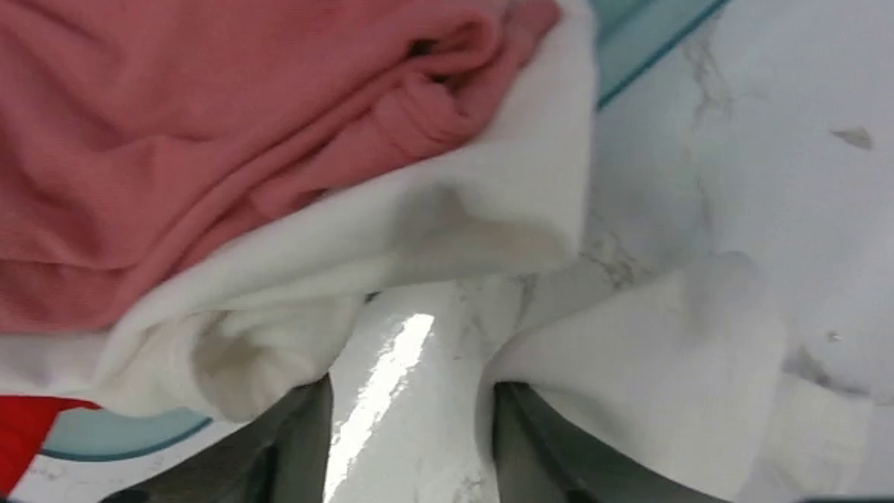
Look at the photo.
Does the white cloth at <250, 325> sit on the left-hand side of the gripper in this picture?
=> Yes
